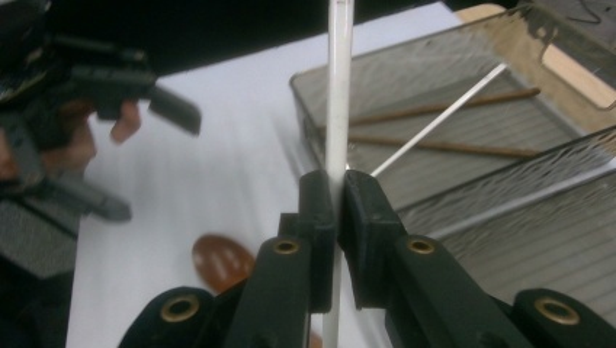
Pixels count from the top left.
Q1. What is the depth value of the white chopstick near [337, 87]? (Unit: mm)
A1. It's roughly 85 mm from the lens.

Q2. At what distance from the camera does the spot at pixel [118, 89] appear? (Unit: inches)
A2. Close to 8.3 in.

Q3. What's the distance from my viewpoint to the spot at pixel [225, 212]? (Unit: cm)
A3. The camera is 29.7 cm from the spot at pixel [225, 212].

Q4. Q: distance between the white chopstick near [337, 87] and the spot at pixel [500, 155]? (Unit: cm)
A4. They're about 28.0 cm apart.

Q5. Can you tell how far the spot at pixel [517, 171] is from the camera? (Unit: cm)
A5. The depth is 21.7 cm.

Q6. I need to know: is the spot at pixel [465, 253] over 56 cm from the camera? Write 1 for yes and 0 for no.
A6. 0

